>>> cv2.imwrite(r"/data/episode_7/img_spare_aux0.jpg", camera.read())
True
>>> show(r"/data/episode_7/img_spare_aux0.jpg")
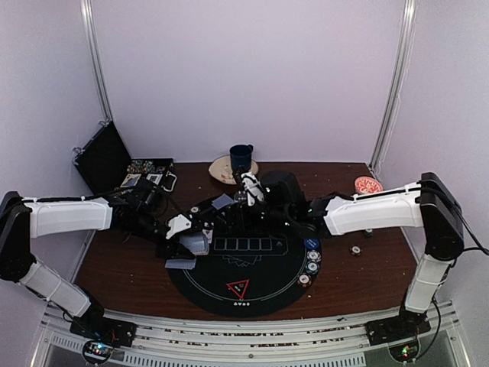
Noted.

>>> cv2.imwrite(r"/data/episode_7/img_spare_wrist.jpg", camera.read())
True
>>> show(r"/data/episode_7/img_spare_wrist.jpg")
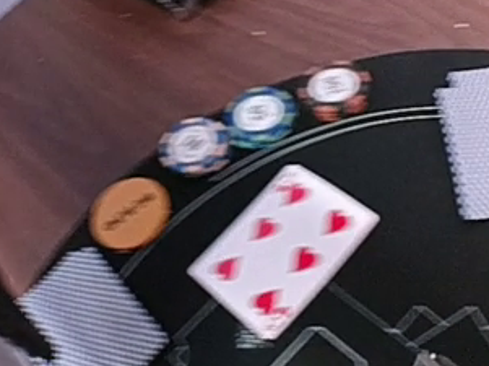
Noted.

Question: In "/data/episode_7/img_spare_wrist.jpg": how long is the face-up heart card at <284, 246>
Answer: It comes to about 8.8 centimetres.

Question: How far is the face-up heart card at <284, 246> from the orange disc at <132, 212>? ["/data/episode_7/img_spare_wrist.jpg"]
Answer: Somewhere around 9.7 centimetres.

